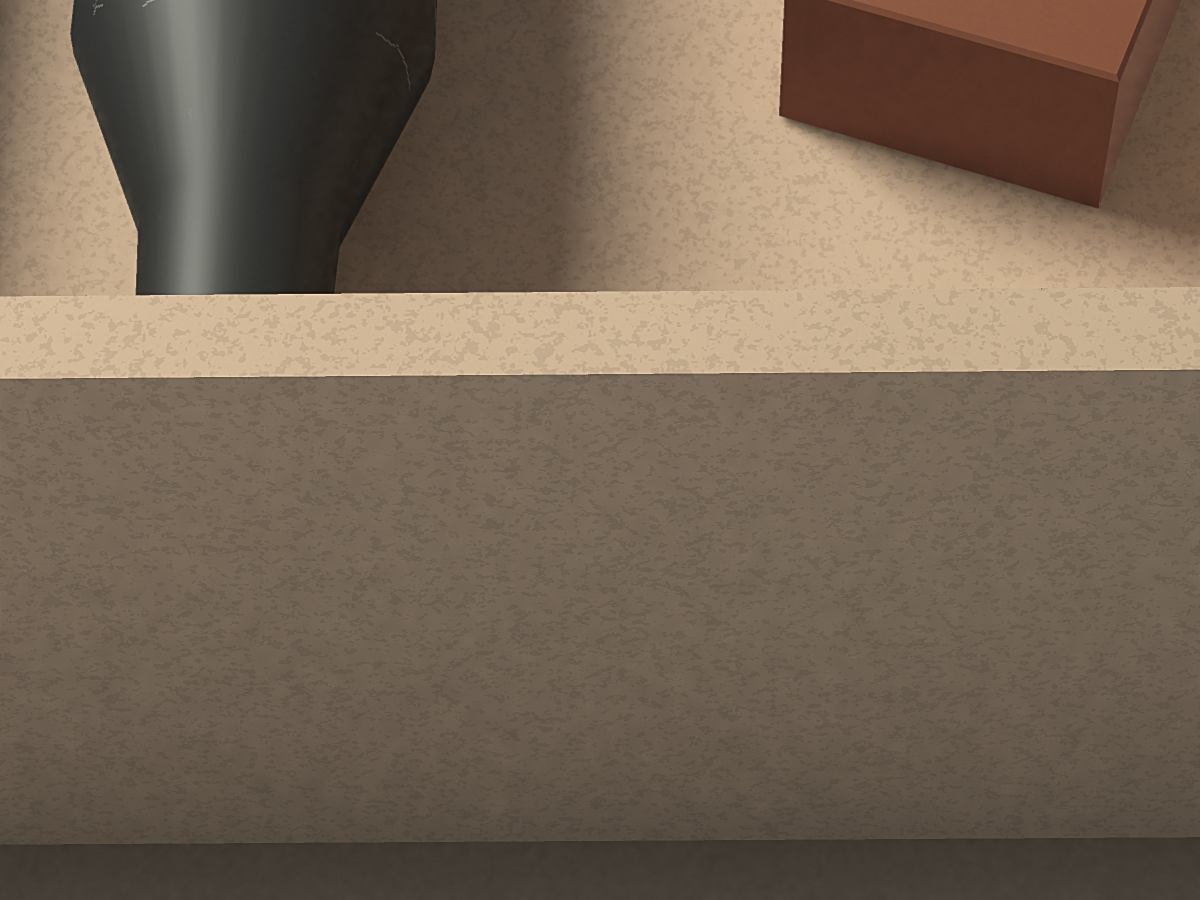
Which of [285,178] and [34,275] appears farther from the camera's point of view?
[34,275]

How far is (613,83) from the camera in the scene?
0.608 metres

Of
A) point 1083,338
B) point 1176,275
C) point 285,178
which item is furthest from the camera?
point 1176,275

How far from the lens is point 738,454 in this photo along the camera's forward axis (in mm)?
442

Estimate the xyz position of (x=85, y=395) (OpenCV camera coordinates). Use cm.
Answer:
(-6.4, -0.7, 43.1)

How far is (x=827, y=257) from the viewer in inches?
23.04

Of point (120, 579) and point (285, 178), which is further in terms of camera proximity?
point (285, 178)

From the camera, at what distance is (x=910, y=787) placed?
51.2 cm

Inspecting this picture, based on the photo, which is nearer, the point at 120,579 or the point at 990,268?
the point at 120,579

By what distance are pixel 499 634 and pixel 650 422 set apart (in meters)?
0.054

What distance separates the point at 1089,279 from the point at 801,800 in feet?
0.382

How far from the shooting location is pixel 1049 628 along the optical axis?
476mm

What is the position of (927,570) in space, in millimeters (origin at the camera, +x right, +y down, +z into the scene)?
(44, 16, 464)

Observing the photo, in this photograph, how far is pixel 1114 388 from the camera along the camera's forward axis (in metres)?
0.430

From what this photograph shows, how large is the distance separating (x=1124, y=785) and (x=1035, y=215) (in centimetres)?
11.8

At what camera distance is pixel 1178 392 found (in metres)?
0.430

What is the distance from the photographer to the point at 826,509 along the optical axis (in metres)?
0.452

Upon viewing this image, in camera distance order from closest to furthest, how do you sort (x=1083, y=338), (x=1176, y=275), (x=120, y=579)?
(x=1083, y=338) < (x=120, y=579) < (x=1176, y=275)

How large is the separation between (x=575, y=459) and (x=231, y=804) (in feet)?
0.341

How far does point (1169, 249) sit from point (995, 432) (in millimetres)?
158

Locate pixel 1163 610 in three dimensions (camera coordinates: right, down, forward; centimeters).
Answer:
(7.6, 2.2, 47.2)

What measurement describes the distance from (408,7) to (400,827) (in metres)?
0.134

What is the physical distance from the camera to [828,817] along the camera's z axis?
1.706ft
